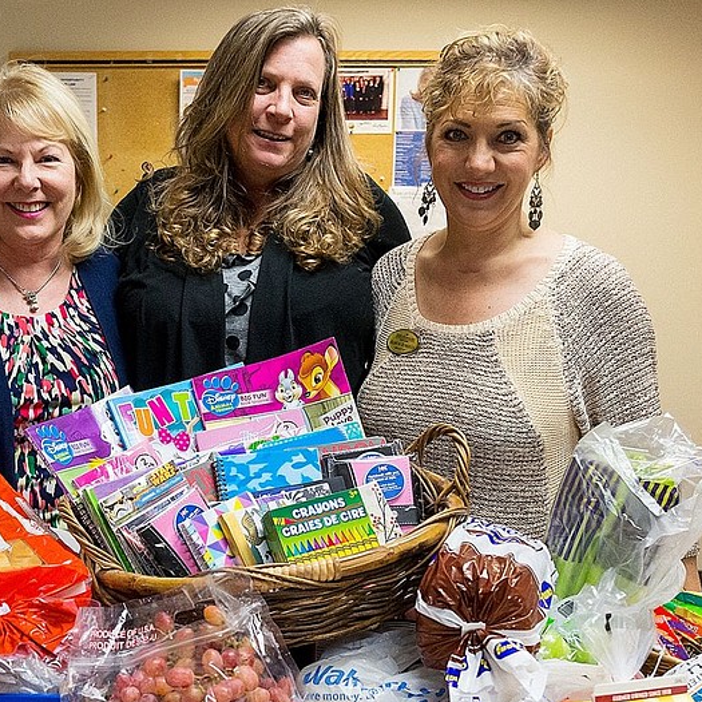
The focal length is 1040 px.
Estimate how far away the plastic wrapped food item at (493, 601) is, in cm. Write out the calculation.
Edge pixels: (466, 519), (466, 653)
Actual span ≈ 12.7 cm
Span in the image = 653 − 519 = 134 px
Distance from the camera = focal length × actual span ÷ span in the image = 1040 × 12.7 ÷ 134 = 98.6 cm
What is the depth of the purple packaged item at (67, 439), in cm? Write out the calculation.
Edge pixels: (35, 453), (113, 425)
Actual span ≈ 9.7 cm
Span in the image = √((113 − 35)² + (453 − 425)²) = 83 px
Distance from the camera = focal length × actual span ÷ span in the image = 1040 × 9.7 ÷ 83 = 121.5 cm
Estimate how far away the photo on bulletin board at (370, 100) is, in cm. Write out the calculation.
Edge pixels: (366, 68), (366, 133)
Actual span ≈ 25.6 cm
Span in the image = 133 − 68 = 65 px
Distance from the camera = focal length × actual span ÷ span in the image = 1040 × 25.6 ÷ 65 = 409.6 cm
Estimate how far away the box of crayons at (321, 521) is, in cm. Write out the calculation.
Edge pixels: (267, 544), (372, 516)
Actual span ≈ 11.0 cm
Span in the image = √((372 − 267)² + (544 − 516)²) = 109 px
Distance from the camera = focal length × actual span ÷ span in the image = 1040 × 11.0 ÷ 109 = 105.0 cm
